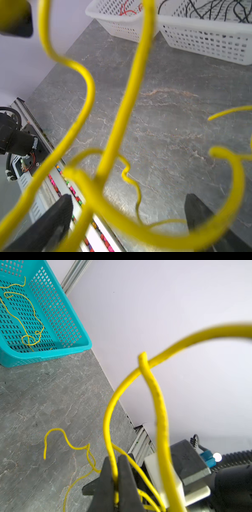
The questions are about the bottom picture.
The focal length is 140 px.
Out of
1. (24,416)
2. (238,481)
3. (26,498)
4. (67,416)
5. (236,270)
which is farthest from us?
(236,270)

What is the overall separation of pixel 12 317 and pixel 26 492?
41.1 centimetres

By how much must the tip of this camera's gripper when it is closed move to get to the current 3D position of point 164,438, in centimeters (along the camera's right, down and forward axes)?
(2.5, -3.0, -3.4)

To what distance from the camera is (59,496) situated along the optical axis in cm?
30.0

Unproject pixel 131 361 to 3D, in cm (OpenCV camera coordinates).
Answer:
(2.1, -10.3, 62.8)

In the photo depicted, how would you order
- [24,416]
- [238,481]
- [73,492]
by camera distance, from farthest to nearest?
[73,492] → [24,416] → [238,481]

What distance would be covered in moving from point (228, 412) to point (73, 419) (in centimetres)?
54.8

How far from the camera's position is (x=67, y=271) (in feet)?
1.979

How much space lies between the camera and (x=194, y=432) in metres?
0.630

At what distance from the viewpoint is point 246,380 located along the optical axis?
50.8cm

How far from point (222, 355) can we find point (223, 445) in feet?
1.116

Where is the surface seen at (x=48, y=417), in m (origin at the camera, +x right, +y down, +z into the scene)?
(-0.200, 0.076, 0.349)

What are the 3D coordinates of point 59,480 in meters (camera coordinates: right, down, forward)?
(-0.154, 0.202, 0.313)

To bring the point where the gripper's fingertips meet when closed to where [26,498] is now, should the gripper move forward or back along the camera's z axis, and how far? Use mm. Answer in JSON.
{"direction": "forward", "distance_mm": 161}

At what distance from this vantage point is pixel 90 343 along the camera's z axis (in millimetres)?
443

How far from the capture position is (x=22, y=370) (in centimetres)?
34.0

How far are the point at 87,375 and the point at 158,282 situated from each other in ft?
1.330

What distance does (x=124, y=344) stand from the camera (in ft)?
2.035

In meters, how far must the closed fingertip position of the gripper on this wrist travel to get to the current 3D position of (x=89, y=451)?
0.350

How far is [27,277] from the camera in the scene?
44.0cm

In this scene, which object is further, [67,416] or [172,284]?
[172,284]

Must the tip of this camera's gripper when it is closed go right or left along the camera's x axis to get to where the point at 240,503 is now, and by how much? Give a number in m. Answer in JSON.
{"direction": "right", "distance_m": 0.130}

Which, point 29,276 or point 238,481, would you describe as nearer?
point 238,481

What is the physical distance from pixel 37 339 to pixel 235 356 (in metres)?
0.630

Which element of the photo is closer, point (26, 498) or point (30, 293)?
point (26, 498)

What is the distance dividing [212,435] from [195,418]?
0.094 metres

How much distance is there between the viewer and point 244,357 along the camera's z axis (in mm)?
488
